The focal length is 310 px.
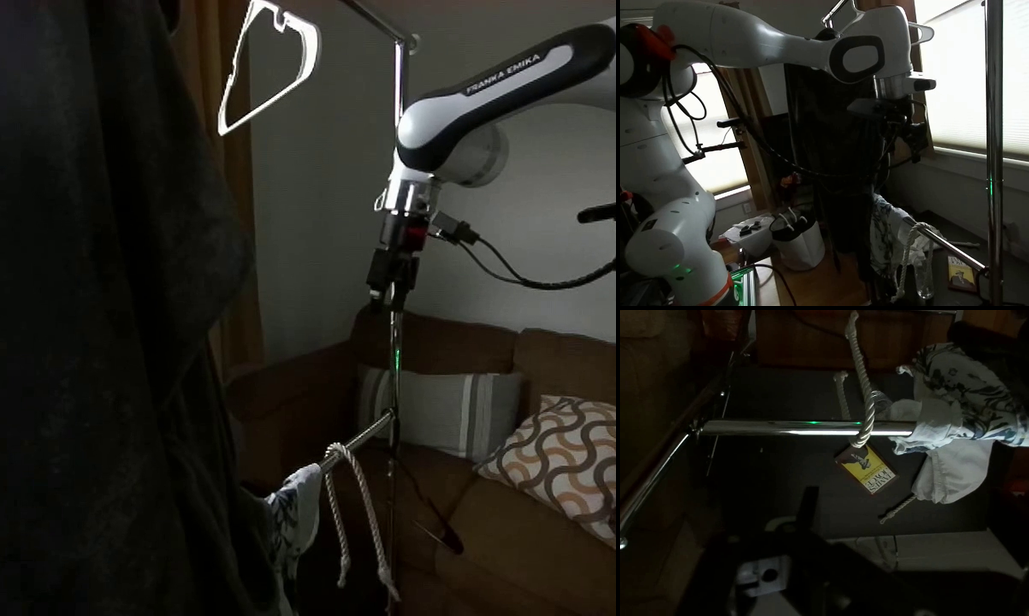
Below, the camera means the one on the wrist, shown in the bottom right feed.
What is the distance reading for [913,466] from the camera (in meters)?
0.942

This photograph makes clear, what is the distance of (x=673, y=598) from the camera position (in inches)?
35.54

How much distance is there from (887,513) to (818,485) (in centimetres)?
25.7

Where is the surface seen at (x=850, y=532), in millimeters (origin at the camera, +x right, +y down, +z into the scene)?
(88, 236, 1052)

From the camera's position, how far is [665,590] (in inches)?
33.82

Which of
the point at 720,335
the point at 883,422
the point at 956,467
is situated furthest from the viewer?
the point at 720,335

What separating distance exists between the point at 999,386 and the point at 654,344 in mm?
760

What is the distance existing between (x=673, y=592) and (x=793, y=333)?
0.925 m

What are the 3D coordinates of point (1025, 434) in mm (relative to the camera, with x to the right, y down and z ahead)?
(289, -41, 433)

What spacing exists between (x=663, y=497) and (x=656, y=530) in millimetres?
121

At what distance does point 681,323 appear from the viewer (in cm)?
96.1

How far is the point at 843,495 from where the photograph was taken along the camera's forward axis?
972 millimetres

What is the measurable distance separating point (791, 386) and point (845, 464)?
27.0cm

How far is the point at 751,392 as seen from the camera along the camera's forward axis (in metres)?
0.779

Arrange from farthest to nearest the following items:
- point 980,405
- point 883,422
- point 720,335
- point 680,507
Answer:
point 720,335 > point 680,507 > point 980,405 > point 883,422

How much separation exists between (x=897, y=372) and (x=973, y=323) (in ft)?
2.092

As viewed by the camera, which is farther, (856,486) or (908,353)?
(908,353)

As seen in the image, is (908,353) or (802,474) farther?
(908,353)

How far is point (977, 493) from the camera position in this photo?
1.021m

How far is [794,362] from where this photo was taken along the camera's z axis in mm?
1192

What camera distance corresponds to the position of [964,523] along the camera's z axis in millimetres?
1087

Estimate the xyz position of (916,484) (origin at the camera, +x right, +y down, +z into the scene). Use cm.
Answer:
(28.9, 6.7, 96.0)

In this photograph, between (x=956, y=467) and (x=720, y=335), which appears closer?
(x=956, y=467)
